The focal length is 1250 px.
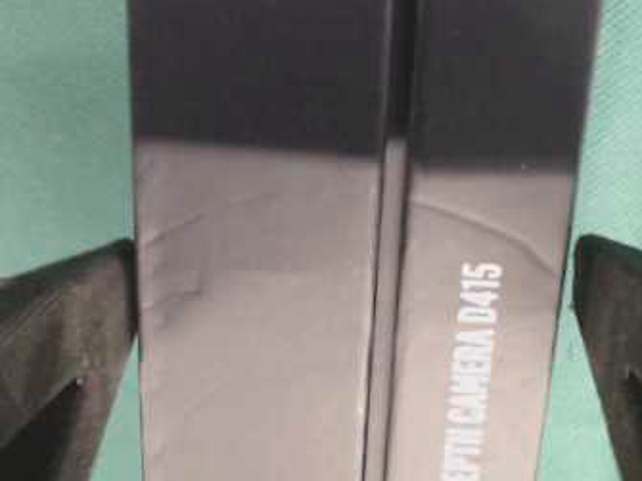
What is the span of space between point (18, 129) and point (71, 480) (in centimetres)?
11.3

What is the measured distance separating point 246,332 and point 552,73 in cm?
4.9

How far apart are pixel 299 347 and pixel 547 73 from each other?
4.5 cm

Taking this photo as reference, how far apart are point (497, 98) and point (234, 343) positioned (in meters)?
0.045

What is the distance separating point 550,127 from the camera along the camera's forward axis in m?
0.142

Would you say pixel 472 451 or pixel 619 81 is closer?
pixel 472 451

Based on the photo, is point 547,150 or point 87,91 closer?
point 547,150

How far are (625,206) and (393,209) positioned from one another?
0.102 m

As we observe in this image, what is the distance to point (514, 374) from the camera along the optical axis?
156 mm

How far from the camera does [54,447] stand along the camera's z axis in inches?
5.33

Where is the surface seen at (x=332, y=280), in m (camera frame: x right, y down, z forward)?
(0.001, 0.005, 0.151)

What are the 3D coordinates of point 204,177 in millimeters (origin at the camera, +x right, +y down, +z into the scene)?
(-14, -7, 146)

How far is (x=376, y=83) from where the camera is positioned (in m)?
0.140

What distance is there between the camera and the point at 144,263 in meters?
0.151

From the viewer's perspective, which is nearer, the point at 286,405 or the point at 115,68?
the point at 286,405

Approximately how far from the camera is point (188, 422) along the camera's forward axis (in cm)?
16.0

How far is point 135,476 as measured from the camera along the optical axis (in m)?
0.273

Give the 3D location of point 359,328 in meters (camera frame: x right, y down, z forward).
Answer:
(0.005, 0.011, 0.154)

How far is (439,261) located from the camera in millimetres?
150

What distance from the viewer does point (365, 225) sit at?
0.148 m

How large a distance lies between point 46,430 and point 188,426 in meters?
0.028
